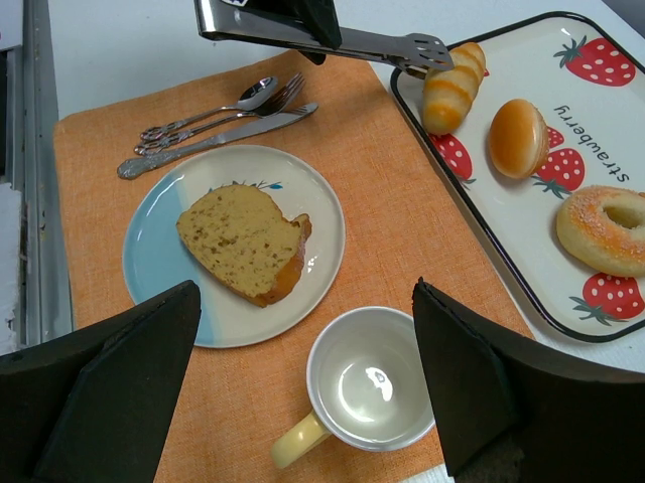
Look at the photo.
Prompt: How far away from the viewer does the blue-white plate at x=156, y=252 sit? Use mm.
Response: 375 mm

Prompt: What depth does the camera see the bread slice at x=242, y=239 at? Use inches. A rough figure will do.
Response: 14 in

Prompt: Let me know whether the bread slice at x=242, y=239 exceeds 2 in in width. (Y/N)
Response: Y

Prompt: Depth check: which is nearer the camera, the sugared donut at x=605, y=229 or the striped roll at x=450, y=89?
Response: The sugared donut

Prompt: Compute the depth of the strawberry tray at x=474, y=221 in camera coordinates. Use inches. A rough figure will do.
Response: 15 in

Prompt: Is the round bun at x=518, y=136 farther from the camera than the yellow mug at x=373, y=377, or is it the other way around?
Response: The round bun

